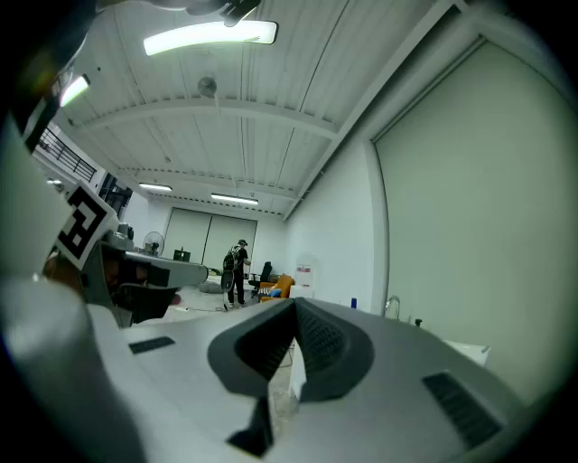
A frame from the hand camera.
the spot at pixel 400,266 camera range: 83.1 cm.
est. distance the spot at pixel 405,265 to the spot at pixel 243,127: 245.2 cm.
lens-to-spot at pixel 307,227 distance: 263.5 cm.
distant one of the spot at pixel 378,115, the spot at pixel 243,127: The spot at pixel 243,127.
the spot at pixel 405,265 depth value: 79.6 cm.
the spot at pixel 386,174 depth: 110.1 cm.
